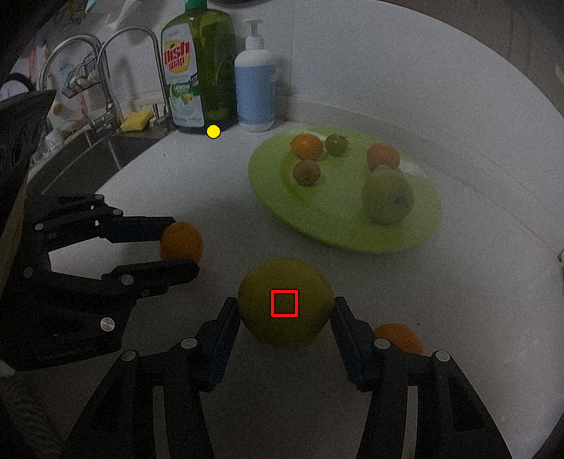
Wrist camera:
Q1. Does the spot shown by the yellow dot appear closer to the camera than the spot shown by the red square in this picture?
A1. Nope.

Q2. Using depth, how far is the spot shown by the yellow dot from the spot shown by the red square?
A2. 31.8 cm.

